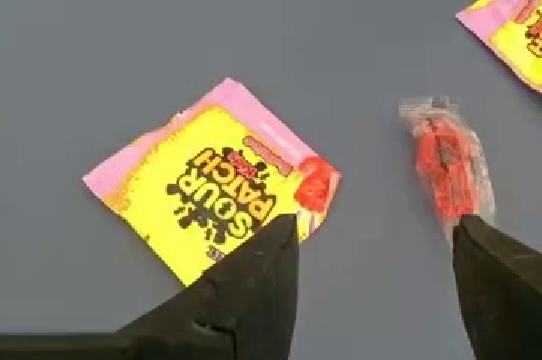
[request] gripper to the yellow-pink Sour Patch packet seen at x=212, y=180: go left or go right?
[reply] left
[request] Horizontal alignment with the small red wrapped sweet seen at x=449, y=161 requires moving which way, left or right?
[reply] right
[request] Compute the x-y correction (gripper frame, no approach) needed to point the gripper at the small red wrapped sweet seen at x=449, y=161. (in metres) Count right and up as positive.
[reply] (0.041, -0.024)
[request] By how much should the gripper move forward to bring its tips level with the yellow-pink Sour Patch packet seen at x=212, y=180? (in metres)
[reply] 0.084
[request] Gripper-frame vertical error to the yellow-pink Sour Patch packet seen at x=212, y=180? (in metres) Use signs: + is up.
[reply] -0.025
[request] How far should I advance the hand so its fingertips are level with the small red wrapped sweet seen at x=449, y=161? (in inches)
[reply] 4.1
